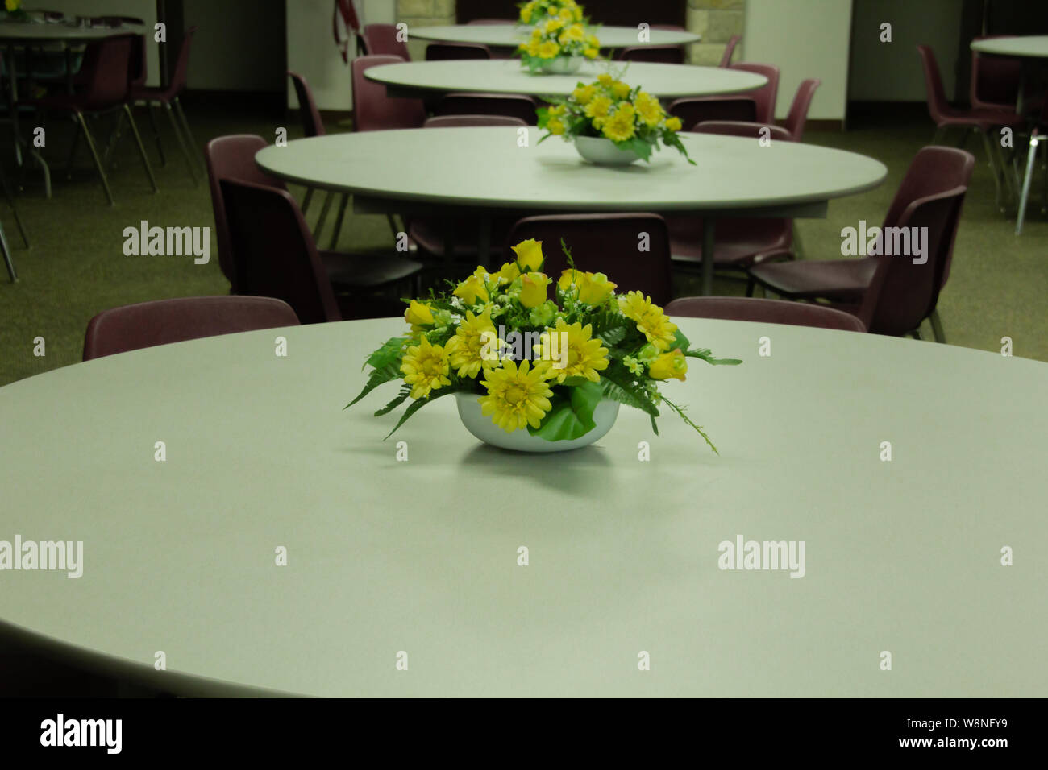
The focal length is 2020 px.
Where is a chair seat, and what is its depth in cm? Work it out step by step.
Pixel: (817, 278)
Opposite edges: (750, 274), (872, 278)
Apparent span = sqrt((872 - 750)^2 + (278 - 274)^2) = 122 px
Physical span: about 29.6 cm
Distance from the camera = focal length * physical span / apparent span = 2020 * 29.6 / 122 = 490.1 cm
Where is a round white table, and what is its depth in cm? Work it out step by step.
Pixel: (570, 178)
Opposite edges: (255, 157), (879, 184)
Apparent span = sqrt((879 - 255)^2 + (184 - 157)^2) = 625 px
Physical span: about 145.3 cm
Distance from the camera = focal length * physical span / apparent span = 2020 * 145.3 / 625 = 469.6 cm
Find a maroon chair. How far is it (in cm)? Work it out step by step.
Pixel: (883, 275)
Opposite edges: (835, 304), (974, 163)
Apparent span = sqrt((974 - 835)^2 + (304 - 163)^2) = 198 px
Physical span: about 43.1 cm
Distance from the camera = focal length * physical span / apparent span = 2020 * 43.1 / 198 = 439.7 cm
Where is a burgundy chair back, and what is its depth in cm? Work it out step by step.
Pixel: (180, 321)
Opposite edges: (84, 337), (289, 307)
Apparent span = sqrt((289 - 84)^2 + (337 - 307)^2) = 207 px
Physical span: about 36.1 cm
Distance from the camera = focal length * physical span / apparent span = 2020 * 36.1 / 207 = 352.3 cm
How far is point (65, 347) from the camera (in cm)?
565.0
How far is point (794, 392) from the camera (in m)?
3.122
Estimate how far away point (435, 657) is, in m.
2.446
